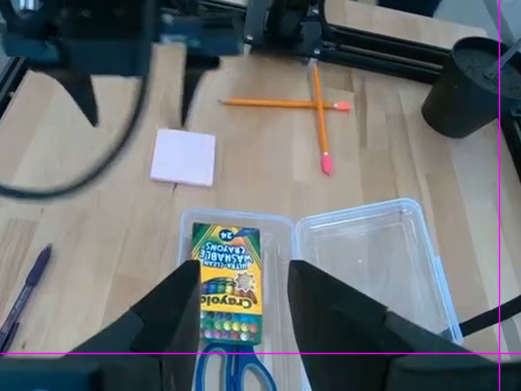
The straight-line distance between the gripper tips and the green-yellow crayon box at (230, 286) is 268 millimetres.
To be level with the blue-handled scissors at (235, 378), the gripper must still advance 190 millimetres.
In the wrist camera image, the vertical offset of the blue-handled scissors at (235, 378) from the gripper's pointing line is 224 millimetres down.
